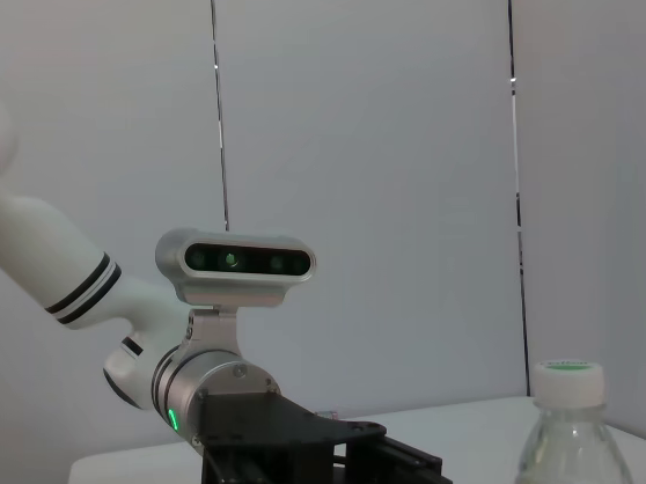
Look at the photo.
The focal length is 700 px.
What's the as-the-crow-flies distance from the spot at pixel 280,358 to the bottle located at 569,452, in millimeters?
Answer: Around 586 mm.
What's the as-the-crow-flies distance from the spot at pixel 438,89 to the spot at pixel 244,159, in millimeters?
Answer: Around 271 mm.
What's the as-the-crow-flies distance from the spot at pixel 601,386 to the spot at pixel 239,72, in millimeters?
Answer: Around 630 mm.
What's the as-the-crow-flies distance from the spot at pixel 8,26 to the spot at pixel 154,97, in millimeters?
Answer: Around 170 mm.
what is distance of the bottle located at 569,452 to the camera
[millimeters]
Answer: I'd say 327 mm.
